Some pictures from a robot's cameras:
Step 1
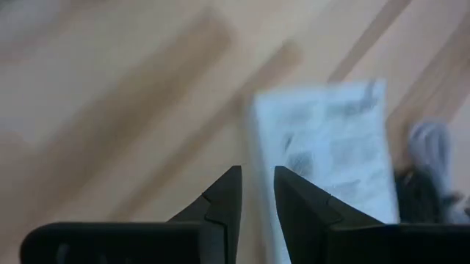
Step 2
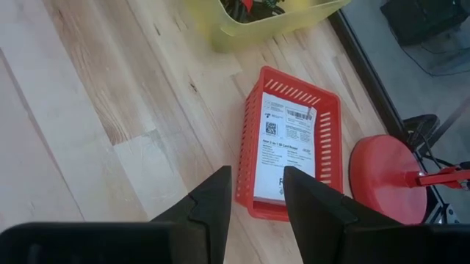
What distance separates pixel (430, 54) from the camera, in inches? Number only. 101.8
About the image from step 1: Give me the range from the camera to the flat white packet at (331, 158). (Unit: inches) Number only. 5.3
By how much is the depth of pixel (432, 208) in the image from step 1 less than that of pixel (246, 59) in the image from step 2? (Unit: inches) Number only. 6.2
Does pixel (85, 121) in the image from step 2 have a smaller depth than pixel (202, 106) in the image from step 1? no
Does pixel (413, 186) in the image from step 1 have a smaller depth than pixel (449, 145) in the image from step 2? yes
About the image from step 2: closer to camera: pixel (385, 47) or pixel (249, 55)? pixel (249, 55)
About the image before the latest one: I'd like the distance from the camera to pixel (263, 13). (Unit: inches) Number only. 5.4
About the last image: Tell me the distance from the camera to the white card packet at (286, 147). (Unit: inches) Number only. 10.3
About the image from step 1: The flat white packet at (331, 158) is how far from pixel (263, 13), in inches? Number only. 3.6
